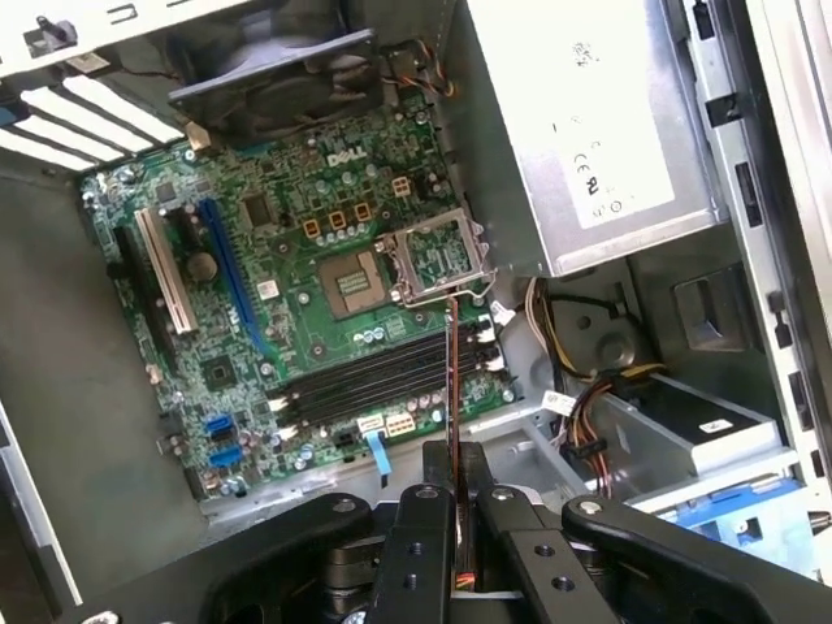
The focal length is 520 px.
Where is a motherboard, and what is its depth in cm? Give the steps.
Location: (287, 272)
Edge pixels: (138, 341), (480, 235)
Size in the image = sqrt((480 - 138)^2 + (341 - 235)^2) = 358 px
Physical size ≈ 25.0 cm
Depth = focal length * physical size / size in the image = 520 * 25.0 / 358 = 36.3 cm
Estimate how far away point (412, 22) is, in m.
0.264
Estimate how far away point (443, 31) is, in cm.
26.3
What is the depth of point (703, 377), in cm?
29.8
